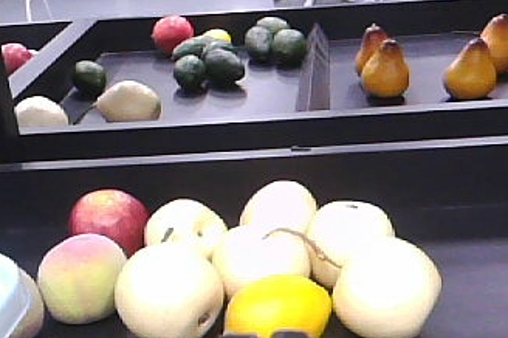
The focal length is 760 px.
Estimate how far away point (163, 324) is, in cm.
58.6
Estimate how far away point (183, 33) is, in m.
1.49
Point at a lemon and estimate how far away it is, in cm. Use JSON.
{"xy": [273, 303], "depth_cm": 56.9}
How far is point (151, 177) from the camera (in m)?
0.82
